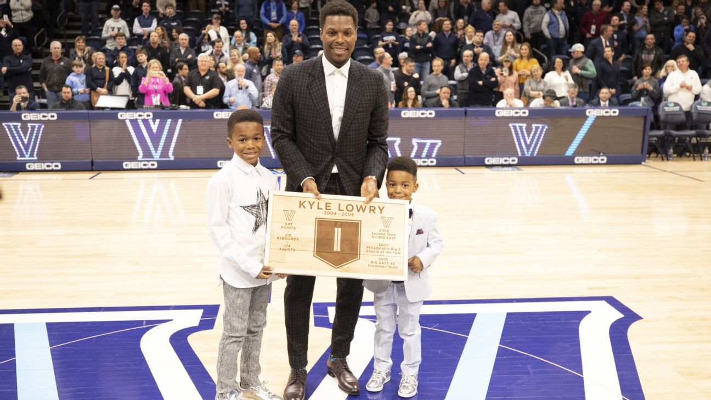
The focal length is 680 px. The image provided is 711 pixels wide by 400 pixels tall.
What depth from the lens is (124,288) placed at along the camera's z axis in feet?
19.4

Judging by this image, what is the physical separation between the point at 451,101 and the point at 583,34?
573 centimetres

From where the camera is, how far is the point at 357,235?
11.8 ft

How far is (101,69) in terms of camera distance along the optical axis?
1307cm

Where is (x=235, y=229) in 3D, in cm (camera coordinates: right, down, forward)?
(-63, 16, 359)

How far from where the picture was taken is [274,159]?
39.5 feet

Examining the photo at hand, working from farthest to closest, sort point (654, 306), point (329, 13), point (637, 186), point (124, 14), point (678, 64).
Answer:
point (124, 14)
point (678, 64)
point (637, 186)
point (654, 306)
point (329, 13)

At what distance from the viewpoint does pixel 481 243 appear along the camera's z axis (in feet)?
23.9

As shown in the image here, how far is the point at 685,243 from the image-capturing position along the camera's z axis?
7316 millimetres

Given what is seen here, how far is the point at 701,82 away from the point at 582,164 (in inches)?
203

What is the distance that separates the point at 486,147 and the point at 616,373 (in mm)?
8367

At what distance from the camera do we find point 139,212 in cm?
881

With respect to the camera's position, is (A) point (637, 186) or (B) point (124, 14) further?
(B) point (124, 14)

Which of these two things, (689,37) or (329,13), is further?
(689,37)

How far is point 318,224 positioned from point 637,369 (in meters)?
2.32

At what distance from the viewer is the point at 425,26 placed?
1484 cm

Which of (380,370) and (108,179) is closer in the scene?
(380,370)

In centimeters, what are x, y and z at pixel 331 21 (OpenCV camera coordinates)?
(-12, -90, 347)

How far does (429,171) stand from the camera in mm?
11891

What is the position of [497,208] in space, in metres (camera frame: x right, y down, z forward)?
(1.87, 0.11, 8.98)

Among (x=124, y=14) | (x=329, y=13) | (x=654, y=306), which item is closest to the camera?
(x=329, y=13)

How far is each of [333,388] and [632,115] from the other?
33.8 ft

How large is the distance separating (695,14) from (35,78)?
646 inches
